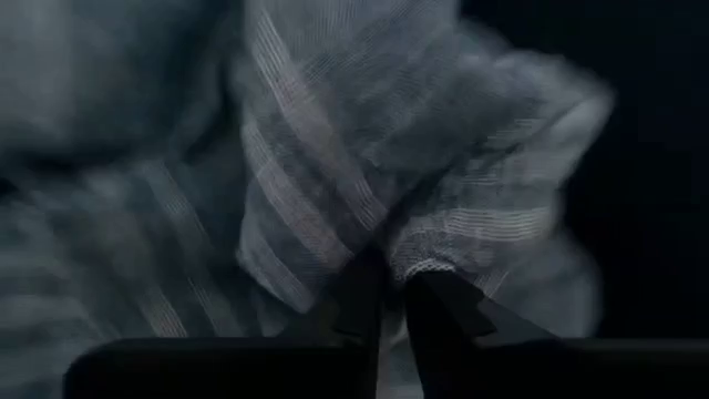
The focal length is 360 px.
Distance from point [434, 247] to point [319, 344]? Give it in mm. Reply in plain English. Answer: approx 65 mm
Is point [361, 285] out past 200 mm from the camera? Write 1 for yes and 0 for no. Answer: 0
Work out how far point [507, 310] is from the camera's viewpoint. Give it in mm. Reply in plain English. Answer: Around 67 mm.
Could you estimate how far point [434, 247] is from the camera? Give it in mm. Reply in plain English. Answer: 95 mm from the camera.
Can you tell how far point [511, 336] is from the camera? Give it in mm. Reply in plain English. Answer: Estimated at 57 mm.
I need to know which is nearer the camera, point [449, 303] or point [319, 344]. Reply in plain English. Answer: Should be point [319, 344].
